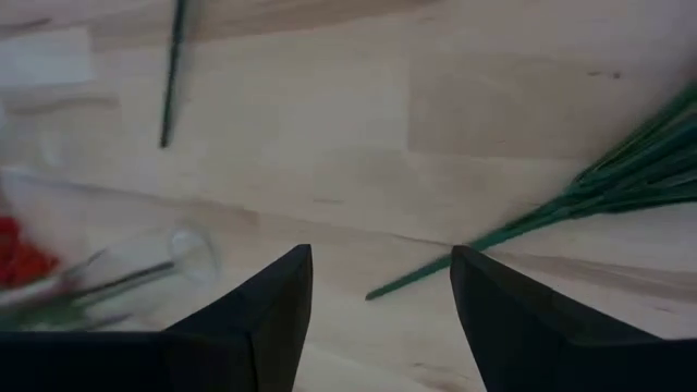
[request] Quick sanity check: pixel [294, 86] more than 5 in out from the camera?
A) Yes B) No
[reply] A
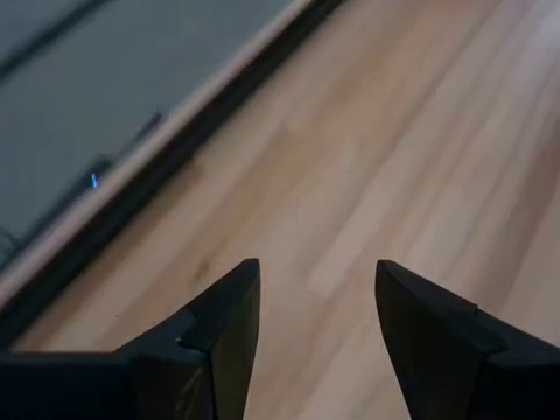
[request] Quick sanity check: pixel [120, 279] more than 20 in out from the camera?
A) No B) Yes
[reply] A
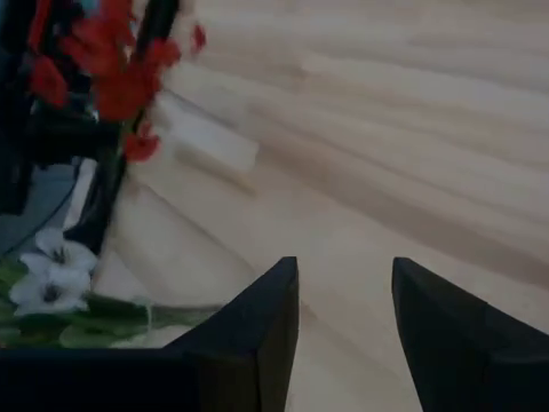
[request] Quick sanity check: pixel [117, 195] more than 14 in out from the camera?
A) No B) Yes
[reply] B
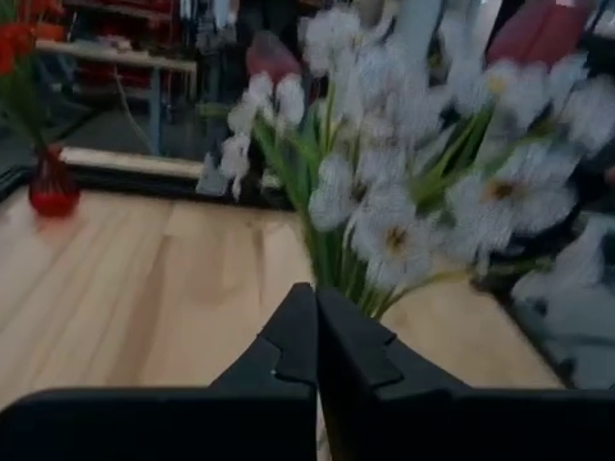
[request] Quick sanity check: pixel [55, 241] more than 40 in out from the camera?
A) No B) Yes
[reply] A
